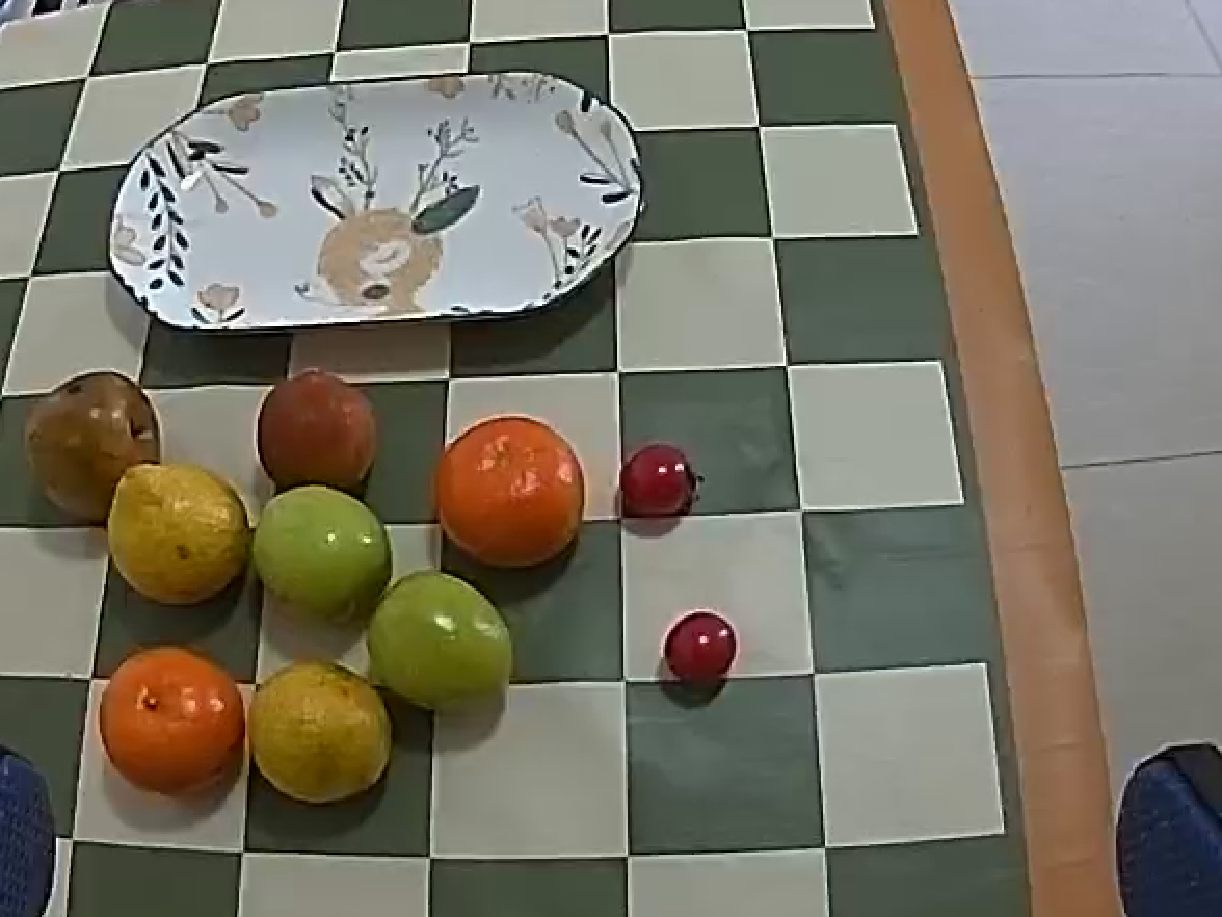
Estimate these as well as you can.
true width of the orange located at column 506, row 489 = 6.3 cm.
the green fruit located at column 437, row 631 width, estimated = 5.6 cm.
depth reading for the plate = 65.4 cm.
